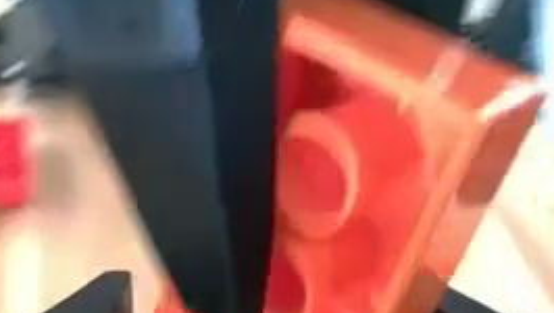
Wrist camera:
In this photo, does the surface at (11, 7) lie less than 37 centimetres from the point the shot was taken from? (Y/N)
N

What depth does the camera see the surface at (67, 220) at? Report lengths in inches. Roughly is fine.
16 inches from the camera.

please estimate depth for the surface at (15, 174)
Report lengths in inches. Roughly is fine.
Maybe 16 inches.

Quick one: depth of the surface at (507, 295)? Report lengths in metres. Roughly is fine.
Depth: 0.42 metres.

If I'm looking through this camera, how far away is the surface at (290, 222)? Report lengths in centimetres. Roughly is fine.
Its depth is about 9 centimetres.

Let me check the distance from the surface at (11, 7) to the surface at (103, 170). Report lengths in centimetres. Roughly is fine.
Roughly 20 centimetres in a straight line.

